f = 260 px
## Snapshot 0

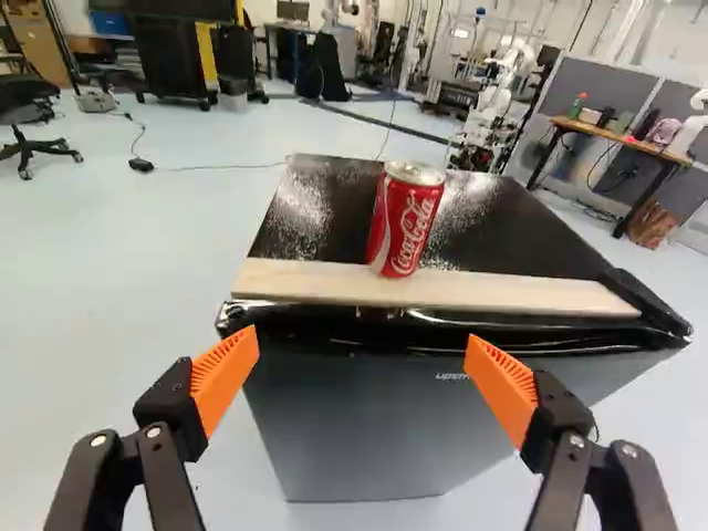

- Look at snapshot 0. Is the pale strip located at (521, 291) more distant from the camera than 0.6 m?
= no
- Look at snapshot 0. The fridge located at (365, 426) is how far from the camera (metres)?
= 0.36
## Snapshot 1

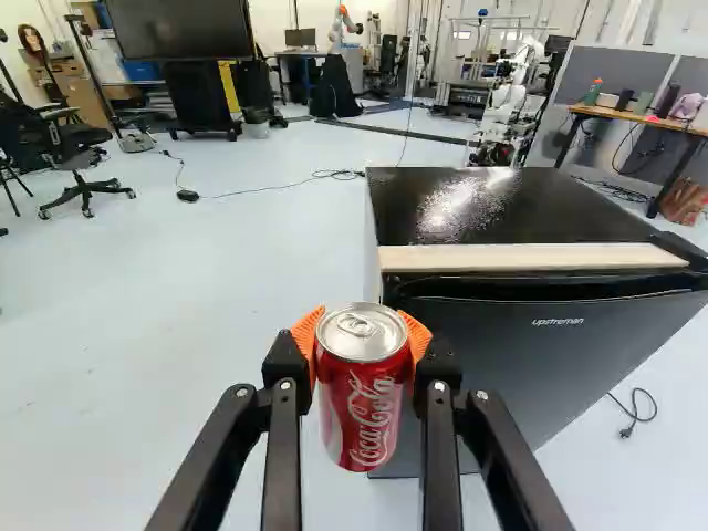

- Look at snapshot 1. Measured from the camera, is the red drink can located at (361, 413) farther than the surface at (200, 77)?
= no
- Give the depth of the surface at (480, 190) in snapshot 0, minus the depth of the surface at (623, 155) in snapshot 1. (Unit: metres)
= -2.11
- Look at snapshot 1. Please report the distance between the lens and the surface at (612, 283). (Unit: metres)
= 0.35
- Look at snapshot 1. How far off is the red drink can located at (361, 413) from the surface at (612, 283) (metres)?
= 0.38
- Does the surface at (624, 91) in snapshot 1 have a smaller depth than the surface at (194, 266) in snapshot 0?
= no
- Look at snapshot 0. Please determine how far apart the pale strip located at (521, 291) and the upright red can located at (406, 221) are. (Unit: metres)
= 0.16
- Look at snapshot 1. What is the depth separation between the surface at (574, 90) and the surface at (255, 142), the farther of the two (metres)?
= 1.18
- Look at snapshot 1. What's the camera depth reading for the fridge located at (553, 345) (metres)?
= 0.39
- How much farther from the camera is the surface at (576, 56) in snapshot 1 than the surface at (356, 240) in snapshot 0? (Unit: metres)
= 2.09
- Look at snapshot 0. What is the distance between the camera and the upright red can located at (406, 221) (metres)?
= 0.23
